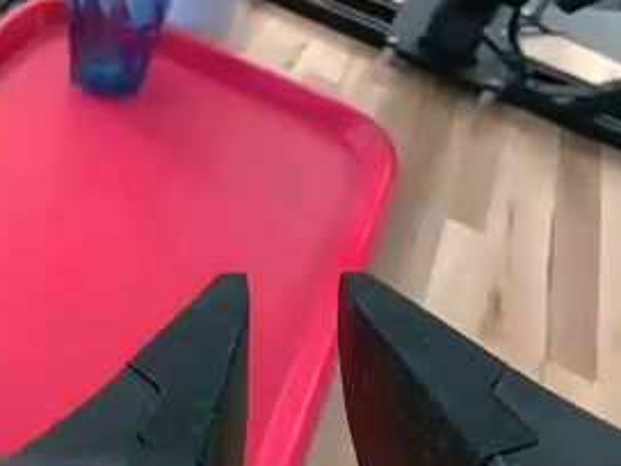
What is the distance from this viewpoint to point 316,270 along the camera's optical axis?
549 mm

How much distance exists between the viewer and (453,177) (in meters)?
0.674

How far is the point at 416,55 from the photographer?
0.761 m

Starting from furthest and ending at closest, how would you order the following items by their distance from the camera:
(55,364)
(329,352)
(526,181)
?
(526,181) → (329,352) → (55,364)

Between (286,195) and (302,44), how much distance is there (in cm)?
22.2

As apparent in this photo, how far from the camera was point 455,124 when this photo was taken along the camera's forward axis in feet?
2.389

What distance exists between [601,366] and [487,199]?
0.167m

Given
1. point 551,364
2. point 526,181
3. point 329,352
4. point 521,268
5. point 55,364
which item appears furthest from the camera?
point 526,181

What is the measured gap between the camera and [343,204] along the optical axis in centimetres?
60.3

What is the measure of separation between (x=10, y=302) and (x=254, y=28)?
0.408m

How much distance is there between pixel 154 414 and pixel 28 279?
0.434 metres

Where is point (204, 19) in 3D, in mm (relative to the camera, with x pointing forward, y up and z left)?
(669, 198, 99)

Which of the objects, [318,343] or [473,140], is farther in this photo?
[473,140]

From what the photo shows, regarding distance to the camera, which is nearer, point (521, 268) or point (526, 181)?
point (521, 268)

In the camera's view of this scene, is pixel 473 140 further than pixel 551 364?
Yes

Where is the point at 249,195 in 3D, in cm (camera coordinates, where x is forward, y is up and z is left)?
(57.8, 3.0, 4.9)

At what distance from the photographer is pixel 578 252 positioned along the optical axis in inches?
25.80

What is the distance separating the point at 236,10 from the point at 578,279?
38.8cm

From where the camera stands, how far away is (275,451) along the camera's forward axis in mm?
435

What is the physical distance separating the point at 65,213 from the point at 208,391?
47.0 centimetres

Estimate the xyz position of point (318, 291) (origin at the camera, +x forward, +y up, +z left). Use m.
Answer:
(0.536, -0.041, -0.004)

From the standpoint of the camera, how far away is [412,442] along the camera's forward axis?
7.8 cm

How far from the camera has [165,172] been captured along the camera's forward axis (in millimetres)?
564
